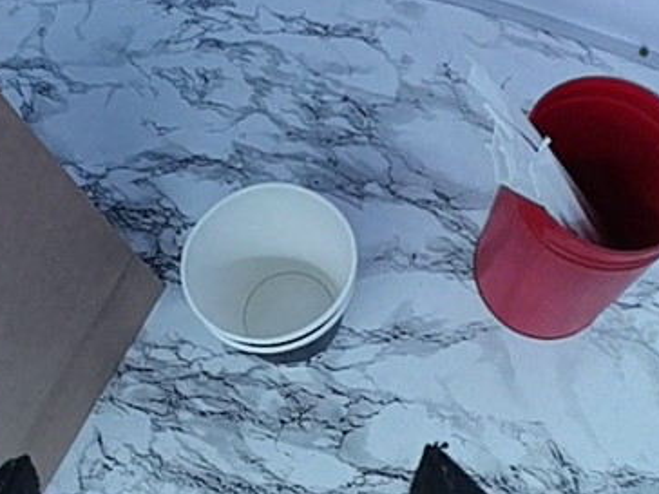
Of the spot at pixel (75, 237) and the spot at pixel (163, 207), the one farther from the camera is the spot at pixel (163, 207).
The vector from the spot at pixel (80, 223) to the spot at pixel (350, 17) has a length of 33.6 centimeters.
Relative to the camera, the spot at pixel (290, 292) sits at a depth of 41.3 centimeters.
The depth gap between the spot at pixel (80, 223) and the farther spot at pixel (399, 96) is 19.4 centimeters.
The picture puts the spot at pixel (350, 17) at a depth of 53.5 centimeters.
